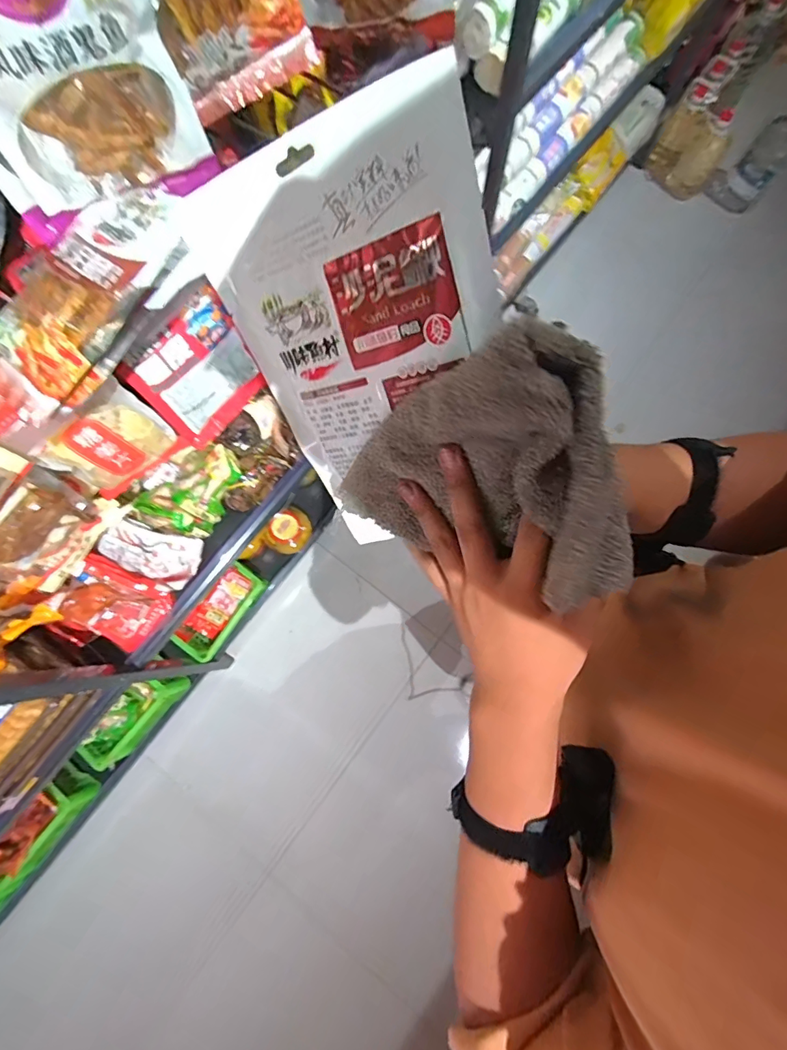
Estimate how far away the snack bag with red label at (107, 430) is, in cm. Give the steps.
Opposite edges: (147, 405), (76, 477)
Actual size ~ 14.1 cm
Size in pixels = sqrt((147 - 76)**2 + (477 - 405)**2) = 101 px
Focal length ~ 470 px
Distance from the camera = focal length * actual size / size in pixels = 470 * 14.1 / 101 = 65.6 cm
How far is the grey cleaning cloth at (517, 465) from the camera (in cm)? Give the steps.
Opposite edges: (362, 446), (632, 579)
Actual size ~ 16.8 cm
Size in pixels = sqrt((632 - 362)**2 + (579 - 446)**2) = 301 px
Distance from the camera = focal length * actual size / size in pixels = 470 * 16.8 / 301 = 26.2 cm
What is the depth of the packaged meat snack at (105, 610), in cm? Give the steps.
Opposite edges: (74, 579), (162, 622)
Actual size ~ 19.3 cm
Size in pixels = sqrt((162 - 74)**2 + (622 - 579)**2) = 98 px
Distance from the camera = focal length * actual size / size in pixels = 470 * 19.3 / 98 = 92.6 cm
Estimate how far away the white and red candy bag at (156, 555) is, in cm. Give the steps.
Opposite edges: (103, 533), (197, 570)
Actual size ~ 20.2 cm
Size in pixels = sqrt((197 - 103)**2 + (570 - 533)**2) = 101 px
Distance from the camera = focal length * actual size / size in pixels = 470 * 20.2 / 101 = 94.0 cm
